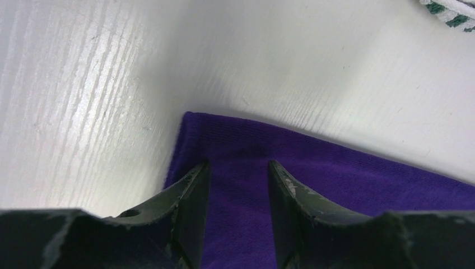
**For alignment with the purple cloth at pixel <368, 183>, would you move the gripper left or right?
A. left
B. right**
B. right

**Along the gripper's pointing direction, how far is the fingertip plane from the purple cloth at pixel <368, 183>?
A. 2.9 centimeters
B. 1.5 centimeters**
B. 1.5 centimeters

